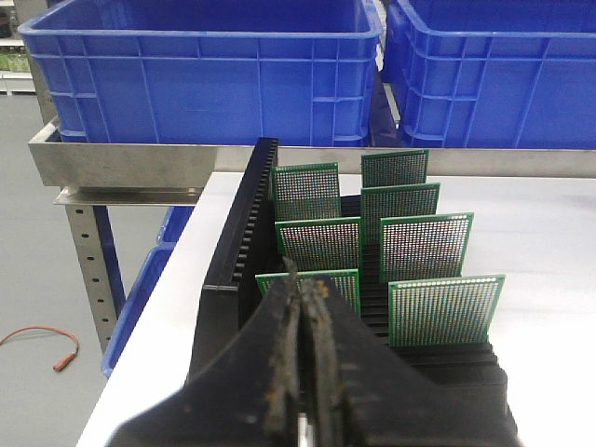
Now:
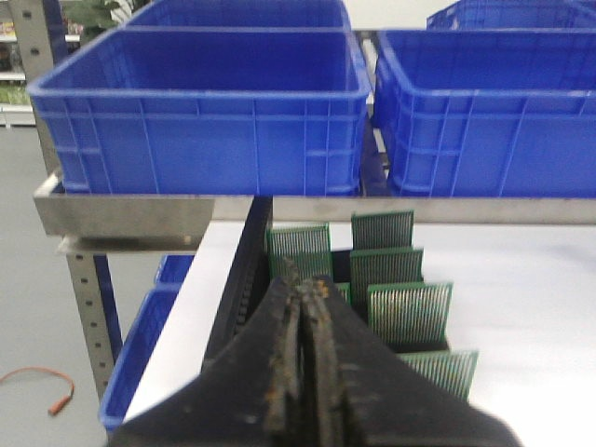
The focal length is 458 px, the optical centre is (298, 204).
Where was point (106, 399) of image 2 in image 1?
[109, 353]
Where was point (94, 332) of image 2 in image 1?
[96, 288]
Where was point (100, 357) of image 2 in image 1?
[102, 312]
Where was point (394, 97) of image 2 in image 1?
[407, 42]
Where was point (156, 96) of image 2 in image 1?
[155, 34]
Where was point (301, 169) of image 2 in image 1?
[307, 117]
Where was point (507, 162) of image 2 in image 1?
[525, 110]
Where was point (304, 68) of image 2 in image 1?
[310, 16]
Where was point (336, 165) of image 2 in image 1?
[345, 112]
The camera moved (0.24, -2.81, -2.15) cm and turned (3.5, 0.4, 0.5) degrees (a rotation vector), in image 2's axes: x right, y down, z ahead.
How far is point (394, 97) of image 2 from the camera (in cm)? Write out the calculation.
Same point in image 1: (407, 42)
Lens distortion: small
With the camera's turn undone = (407, 42) rotated by (-3.5, -0.4, -0.5) degrees = (400, 72)
Shift in y = 72 - 97 = -25 px
Pixels from centre = 72 - 204 = -132 px
Depth = (focal length * move down - pixels from centre * move ahead) / shift = (458 * (-2.81) - (-132) * (-2.15)) / (-25) = (-1286.98 - 283.8) / (-25) = -1570.78 / (-25) = 62.8 cm
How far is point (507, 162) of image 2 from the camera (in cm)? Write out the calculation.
Same point in image 1: (525, 110)
Lens distortion: small
With the camera's turn undone = (525, 110) rotated by (-3.5, -0.4, -0.5) degrees = (518, 137)
Shift in y = 137 - 162 = -25 px
Pixels from centre = 137 - 204 = -67 px
Depth = (focal length * move down - pixels from centre * move ahead) / shift = (458 * (-2.81) - (-67) * (-2.15)) / (-25) = (-1286.98 - 144.05) / (-25) = -1431.03 / (-25) = 57.2 cm
